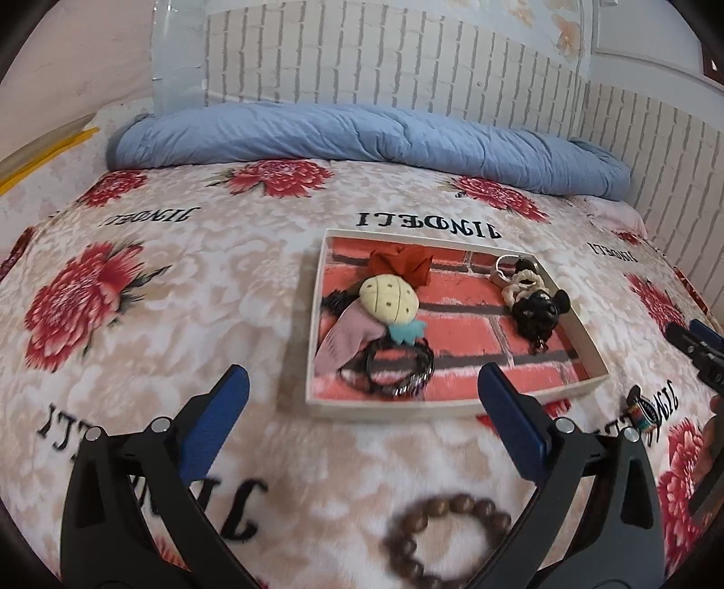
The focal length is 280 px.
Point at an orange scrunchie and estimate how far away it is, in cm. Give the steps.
Pixel: (411, 263)
Opposite edges: (369, 259), (430, 268)
Size in the image = sqrt((430 - 369)**2 + (268 - 259)**2) = 62 px
True size ~ 6.8 cm
Distance from the camera = focal length * true size / size in the image = 280 * 6.8 / 62 = 30.7 cm
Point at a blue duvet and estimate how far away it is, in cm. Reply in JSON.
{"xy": [536, 162], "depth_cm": 73.1}
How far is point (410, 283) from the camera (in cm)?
30.6
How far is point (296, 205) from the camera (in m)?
0.487
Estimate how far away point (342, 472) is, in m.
0.174
